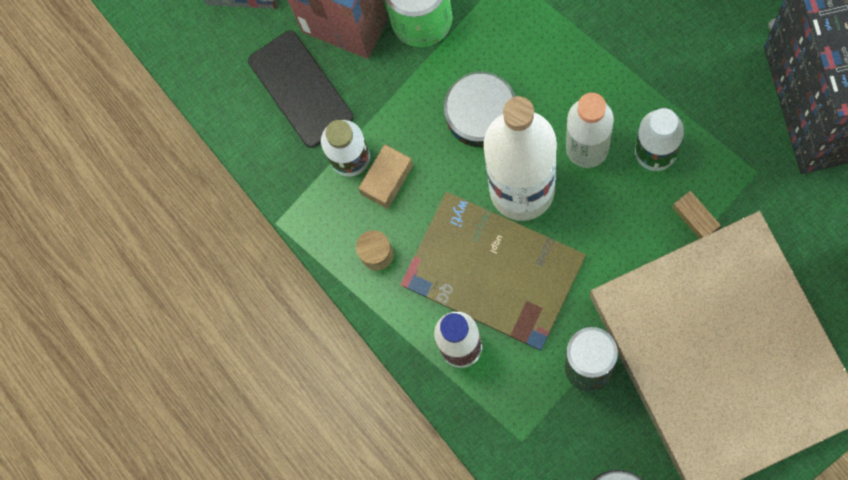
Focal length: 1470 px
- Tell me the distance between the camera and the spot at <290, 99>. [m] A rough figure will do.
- Its depth is about 1.8 m.
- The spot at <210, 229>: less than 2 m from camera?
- no
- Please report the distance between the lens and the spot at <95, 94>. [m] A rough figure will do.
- Looks like 2.5 m.
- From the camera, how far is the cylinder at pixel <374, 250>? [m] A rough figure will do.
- The cylinder at pixel <374, 250> sits about 1.7 m away.
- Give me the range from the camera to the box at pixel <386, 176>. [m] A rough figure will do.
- It's roughly 1.7 m from the lens.
